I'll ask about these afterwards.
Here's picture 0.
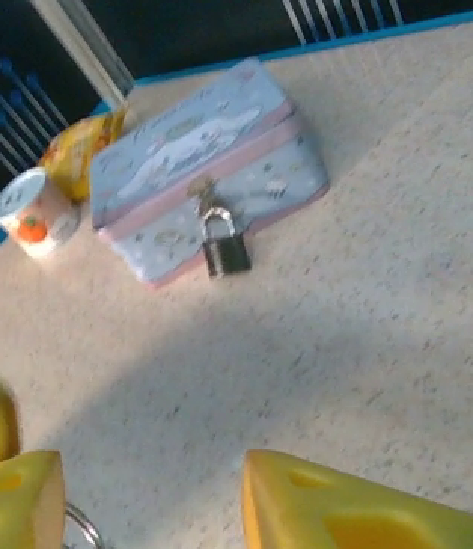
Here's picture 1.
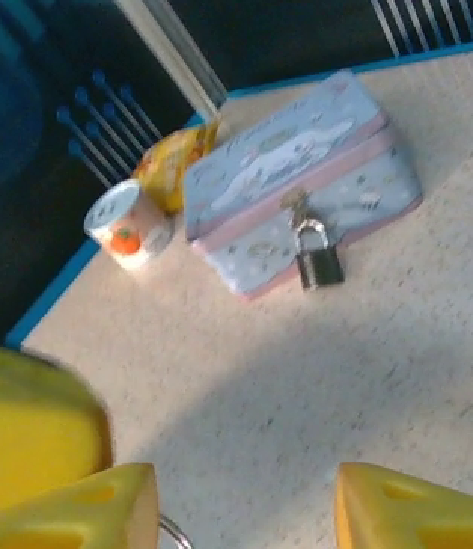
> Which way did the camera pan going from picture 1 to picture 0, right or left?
right
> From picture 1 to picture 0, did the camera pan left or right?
right
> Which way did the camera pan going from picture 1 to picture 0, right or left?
right
